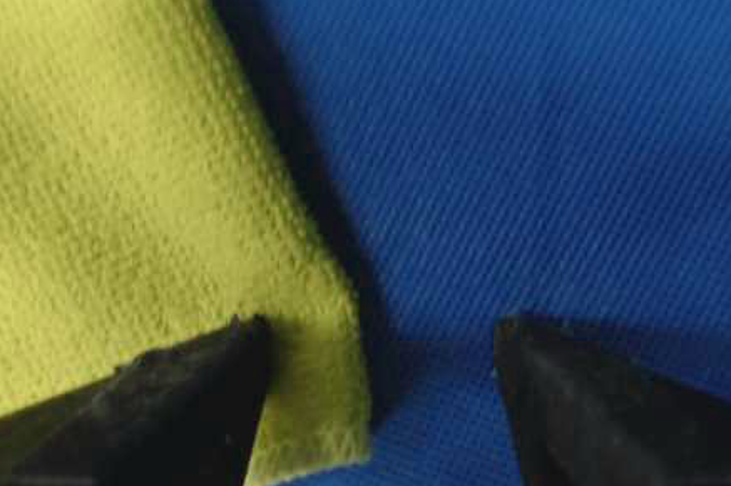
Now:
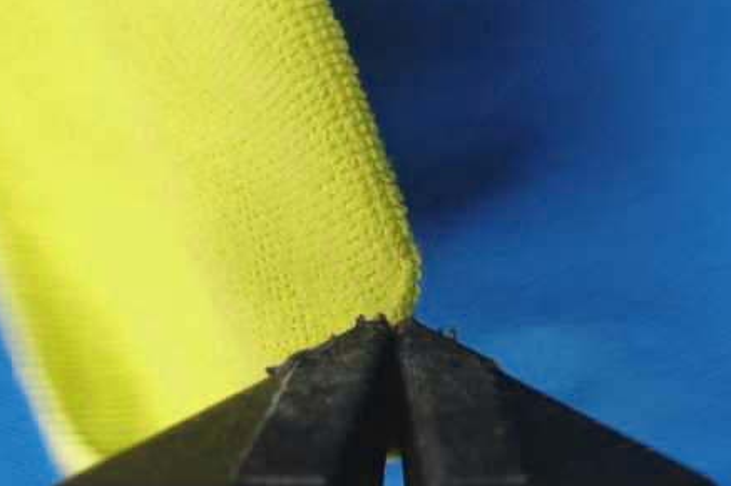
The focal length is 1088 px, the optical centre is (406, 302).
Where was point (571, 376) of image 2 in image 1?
hidden
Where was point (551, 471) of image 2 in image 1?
on the gripper
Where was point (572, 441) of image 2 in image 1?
on the gripper
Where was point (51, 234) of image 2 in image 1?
out of view
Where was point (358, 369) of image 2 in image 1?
on the gripper
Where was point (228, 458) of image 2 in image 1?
on the gripper
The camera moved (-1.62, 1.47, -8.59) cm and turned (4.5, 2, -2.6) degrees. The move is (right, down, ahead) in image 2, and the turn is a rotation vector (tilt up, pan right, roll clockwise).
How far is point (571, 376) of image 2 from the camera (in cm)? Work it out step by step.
Same point in image 1: hidden, so can't triangulate
Estimated depth ≈ 25.6 cm
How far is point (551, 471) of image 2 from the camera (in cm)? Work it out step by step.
Same point in image 1: it moves with the camera, so can't triangulate
Estimated depth ≈ 9.0 cm
